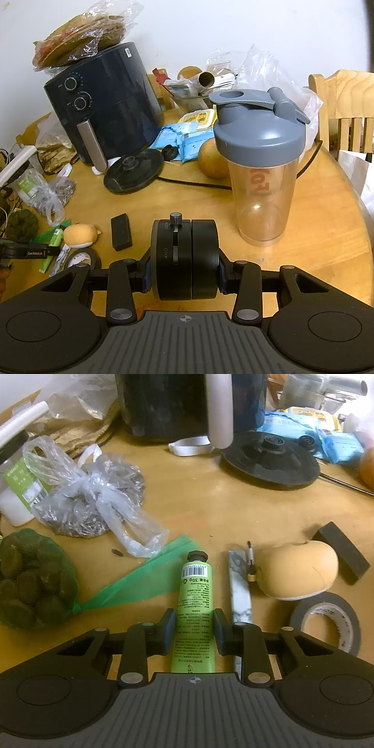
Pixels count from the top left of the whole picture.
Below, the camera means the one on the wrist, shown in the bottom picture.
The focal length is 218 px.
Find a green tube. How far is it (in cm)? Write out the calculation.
Location: (195, 600)
Endpoints: (176, 612), (213, 611)
Size in pixels = √((213 - 176)² + (612 - 611)²) = 37 px
Physical size ≈ 2.3 cm
Distance = focal length · physical size / size in pixels = 218 · 2.3 / 37 = 13.6 cm
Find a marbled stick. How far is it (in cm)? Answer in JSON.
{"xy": [239, 586], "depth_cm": 15.2}
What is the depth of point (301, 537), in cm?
17.8
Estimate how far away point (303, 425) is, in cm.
25.8
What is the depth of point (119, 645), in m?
0.090
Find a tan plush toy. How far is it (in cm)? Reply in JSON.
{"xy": [298, 571], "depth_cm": 12.6}
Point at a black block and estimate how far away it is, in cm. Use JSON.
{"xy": [341, 553], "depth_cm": 15.5}
